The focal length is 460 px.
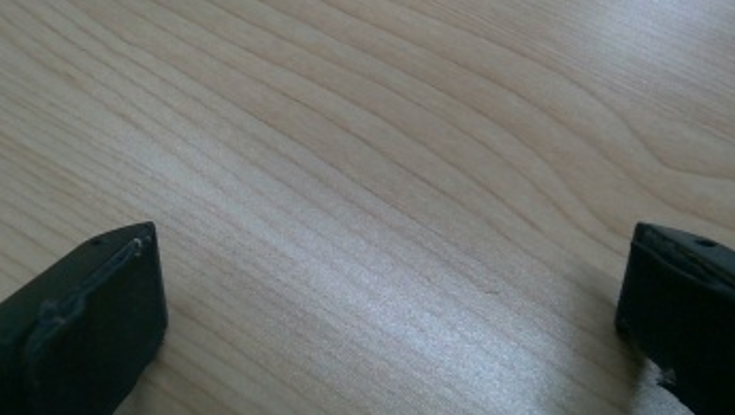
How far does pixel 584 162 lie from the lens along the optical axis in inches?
4.60

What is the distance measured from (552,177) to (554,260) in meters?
0.022

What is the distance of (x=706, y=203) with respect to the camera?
4.44 inches

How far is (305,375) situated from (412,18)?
10.4 centimetres

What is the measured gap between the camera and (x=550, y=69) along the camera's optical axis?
0.428 feet

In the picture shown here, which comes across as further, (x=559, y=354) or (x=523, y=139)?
(x=523, y=139)

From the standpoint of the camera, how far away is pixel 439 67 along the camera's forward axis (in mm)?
130

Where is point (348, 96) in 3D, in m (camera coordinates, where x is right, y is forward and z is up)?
(-0.005, 0.124, 0.030)

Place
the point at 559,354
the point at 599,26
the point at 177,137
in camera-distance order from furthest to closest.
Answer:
the point at 599,26 → the point at 177,137 → the point at 559,354

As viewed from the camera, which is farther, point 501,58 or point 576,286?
point 501,58

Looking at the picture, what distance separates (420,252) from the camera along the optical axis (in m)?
0.105

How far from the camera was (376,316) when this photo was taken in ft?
0.322

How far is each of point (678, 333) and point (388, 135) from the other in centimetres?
7.4

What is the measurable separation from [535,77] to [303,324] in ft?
0.298

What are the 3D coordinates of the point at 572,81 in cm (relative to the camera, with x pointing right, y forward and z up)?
(5.6, 12.9, 3.4)

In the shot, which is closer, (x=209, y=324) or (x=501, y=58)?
(x=209, y=324)

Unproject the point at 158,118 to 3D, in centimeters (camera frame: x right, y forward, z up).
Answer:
(-5.5, 11.9, 2.3)

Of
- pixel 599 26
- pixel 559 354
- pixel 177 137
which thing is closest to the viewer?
pixel 559 354

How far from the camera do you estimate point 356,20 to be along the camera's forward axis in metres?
0.137

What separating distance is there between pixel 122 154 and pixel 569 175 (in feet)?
0.365

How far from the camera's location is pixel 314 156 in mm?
115

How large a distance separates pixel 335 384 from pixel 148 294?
40mm

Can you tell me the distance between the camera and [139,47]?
0.130 metres
